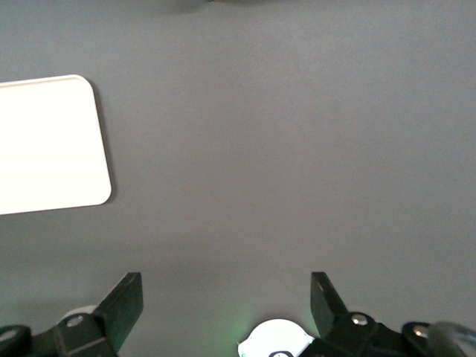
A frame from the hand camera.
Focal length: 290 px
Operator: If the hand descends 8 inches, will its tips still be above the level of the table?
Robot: Yes.
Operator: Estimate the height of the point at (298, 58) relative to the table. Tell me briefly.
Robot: Relative to the table, the height of the point at (298, 58) is 0.0 inches.
